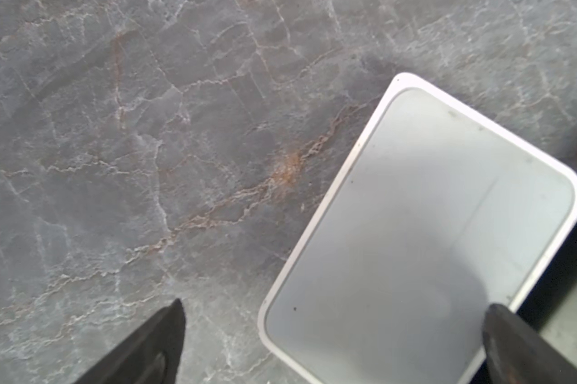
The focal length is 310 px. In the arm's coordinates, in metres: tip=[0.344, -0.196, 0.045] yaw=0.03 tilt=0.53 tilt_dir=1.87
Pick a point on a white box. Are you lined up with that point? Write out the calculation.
White box: pixel (416, 243)
Spot straight below the gripper: (328, 307)
Gap right in the image ≈ 0.031 m
Gap up in the image ≈ 0.022 m
Image right, in the arm's axes = (cos(yaw), sin(yaw)) = (cos(0.03), sin(0.03)) = (1.000, 0.030)
Image up, in the arm's axes = (-sin(yaw), cos(yaw)) = (-0.030, 1.000)
Move = gap right × image right + gap up × image up = 0.031 × (1.000, 0.030) + 0.022 × (-0.030, 1.000) = (0.030, 0.023) m
Target = tip + move = (0.344, -0.196) + (0.030, 0.023) = (0.374, -0.173) m
Length of the move = √(0.030² + 0.023²) = 0.038 m
Lined up (within 0.02 m)? 0.038 ≥ 0.02, so no
